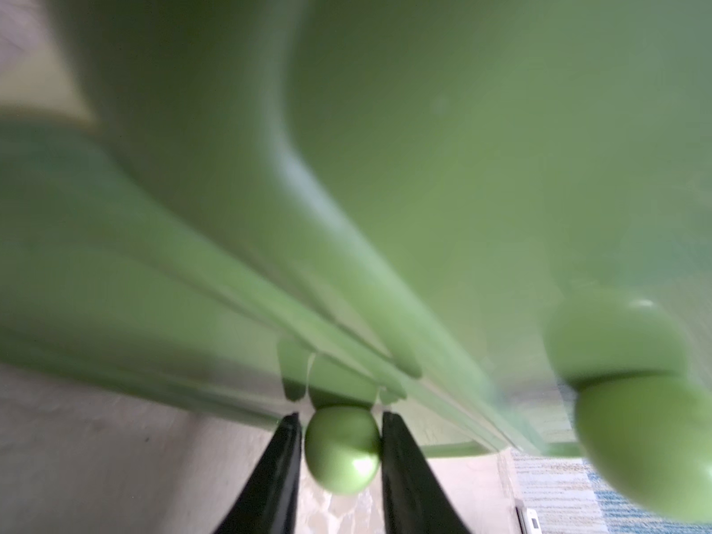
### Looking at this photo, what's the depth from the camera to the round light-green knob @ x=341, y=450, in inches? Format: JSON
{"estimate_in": 3.4}

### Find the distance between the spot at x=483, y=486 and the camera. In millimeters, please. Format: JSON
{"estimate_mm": 322}

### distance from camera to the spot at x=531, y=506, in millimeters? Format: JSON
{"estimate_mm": 547}

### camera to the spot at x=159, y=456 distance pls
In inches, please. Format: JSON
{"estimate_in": 3.3}

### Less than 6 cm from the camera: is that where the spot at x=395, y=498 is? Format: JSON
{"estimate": false}

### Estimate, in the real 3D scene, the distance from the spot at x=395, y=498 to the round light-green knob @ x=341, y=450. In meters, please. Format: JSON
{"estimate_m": 0.018}

